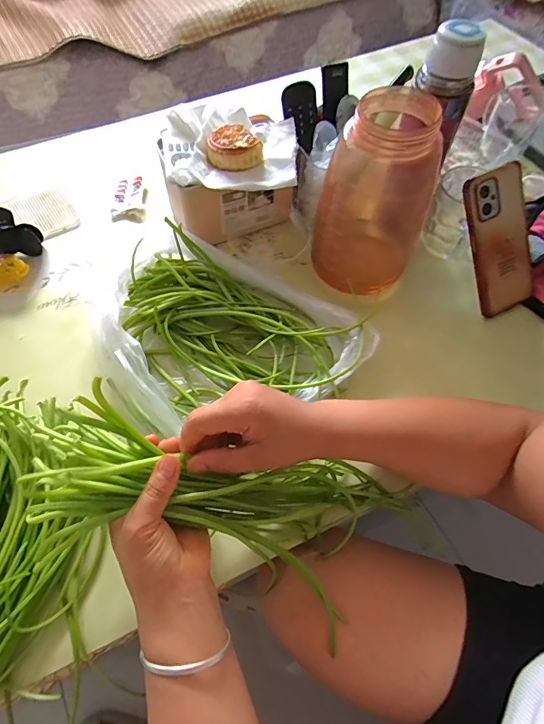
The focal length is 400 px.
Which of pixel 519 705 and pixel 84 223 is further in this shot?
pixel 84 223

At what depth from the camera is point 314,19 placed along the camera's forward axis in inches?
48.32

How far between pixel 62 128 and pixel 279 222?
815 millimetres

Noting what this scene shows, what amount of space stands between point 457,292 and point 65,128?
1052mm

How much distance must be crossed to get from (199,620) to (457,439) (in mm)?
258

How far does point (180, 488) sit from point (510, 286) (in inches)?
18.27

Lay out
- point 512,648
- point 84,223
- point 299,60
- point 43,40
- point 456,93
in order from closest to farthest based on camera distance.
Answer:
point 512,648
point 456,93
point 84,223
point 43,40
point 299,60

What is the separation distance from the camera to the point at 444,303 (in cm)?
53.6

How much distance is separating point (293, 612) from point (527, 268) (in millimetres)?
483

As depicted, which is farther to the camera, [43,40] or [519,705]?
[43,40]

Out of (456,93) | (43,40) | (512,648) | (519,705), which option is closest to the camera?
(519,705)

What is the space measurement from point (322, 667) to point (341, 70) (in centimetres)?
67.0

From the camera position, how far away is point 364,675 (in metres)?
0.328

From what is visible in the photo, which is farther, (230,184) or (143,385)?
(230,184)

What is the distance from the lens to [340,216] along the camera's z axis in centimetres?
44.9

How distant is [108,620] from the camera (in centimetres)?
33.1

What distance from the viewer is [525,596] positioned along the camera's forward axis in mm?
407

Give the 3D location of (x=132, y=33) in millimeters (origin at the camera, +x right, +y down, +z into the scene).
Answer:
(-369, -858, 1088)

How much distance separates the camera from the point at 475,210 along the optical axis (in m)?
0.474

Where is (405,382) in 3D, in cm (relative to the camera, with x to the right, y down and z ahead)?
(16.4, 2.7, 50.0)

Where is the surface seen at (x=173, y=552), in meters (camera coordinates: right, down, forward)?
(-0.073, 0.140, 0.280)

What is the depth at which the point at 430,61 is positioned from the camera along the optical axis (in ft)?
1.439

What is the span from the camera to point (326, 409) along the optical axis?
34.0cm
